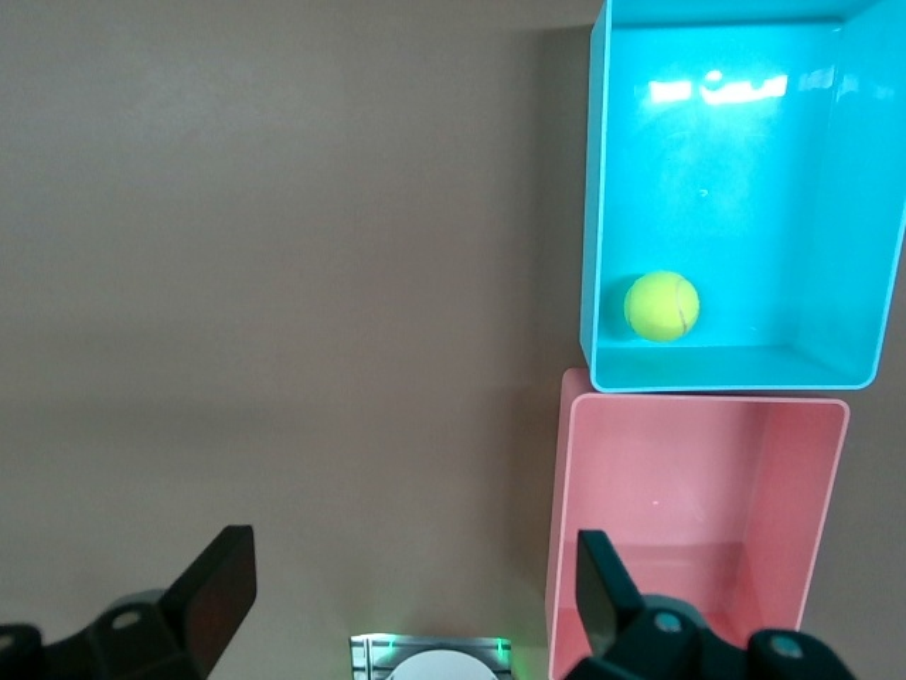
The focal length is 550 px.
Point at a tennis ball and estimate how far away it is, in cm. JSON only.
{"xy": [663, 305], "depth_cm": 46.6}
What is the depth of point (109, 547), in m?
0.581
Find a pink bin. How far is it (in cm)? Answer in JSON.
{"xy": [816, 524], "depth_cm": 47.6}
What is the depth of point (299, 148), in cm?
46.0
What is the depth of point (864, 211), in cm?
42.6
